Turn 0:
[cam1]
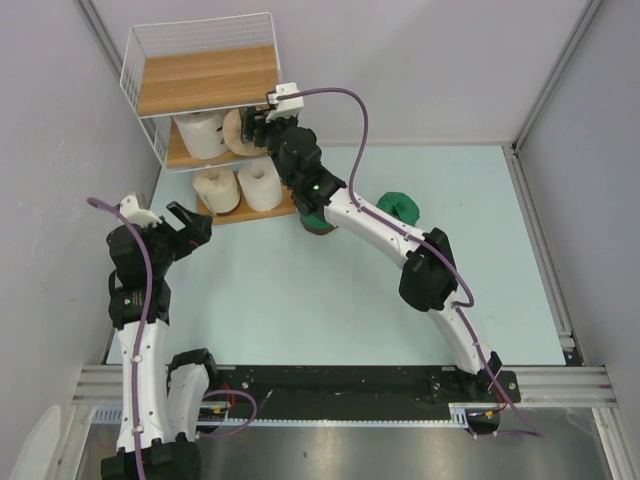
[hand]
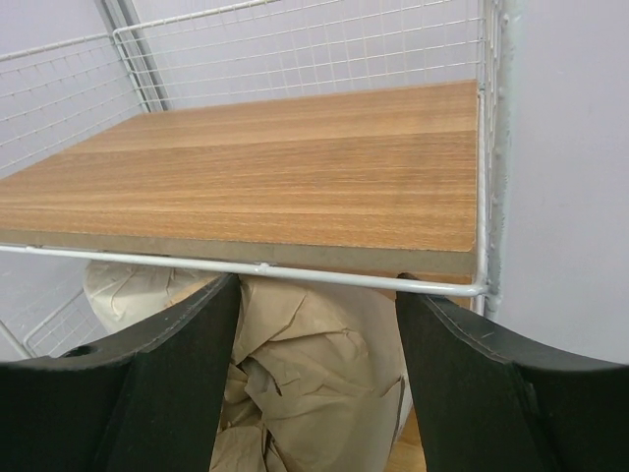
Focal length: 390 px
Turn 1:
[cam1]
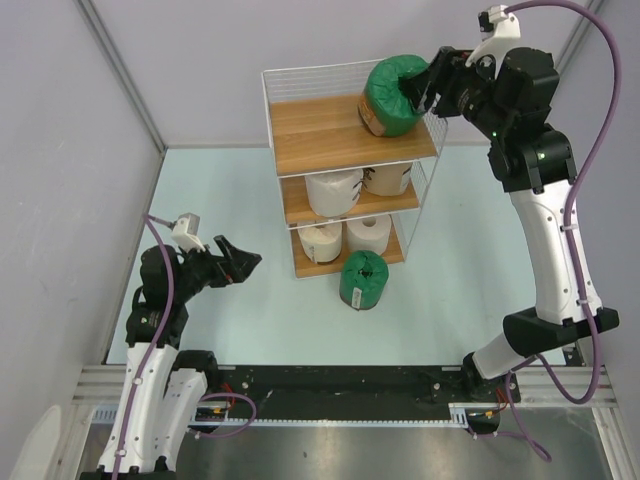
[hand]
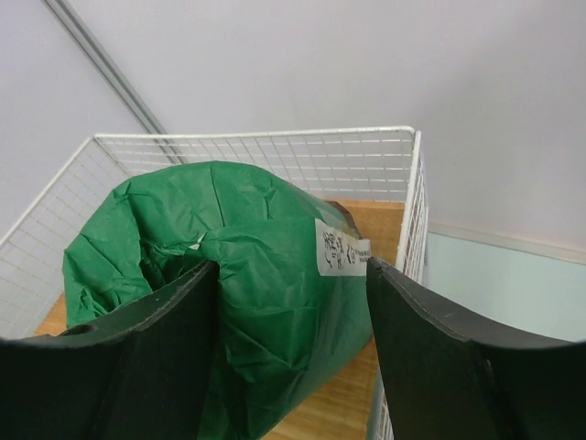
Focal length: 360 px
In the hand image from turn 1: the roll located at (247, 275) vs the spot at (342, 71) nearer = The roll located at (247, 275).
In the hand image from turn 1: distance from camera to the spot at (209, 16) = 0.544 metres.
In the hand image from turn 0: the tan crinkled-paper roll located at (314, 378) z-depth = 0.141 metres.
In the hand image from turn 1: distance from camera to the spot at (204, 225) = 0.139 metres.
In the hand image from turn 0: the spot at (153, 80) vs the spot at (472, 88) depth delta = 0.278 metres.
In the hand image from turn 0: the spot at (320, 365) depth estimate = 0.142 metres.
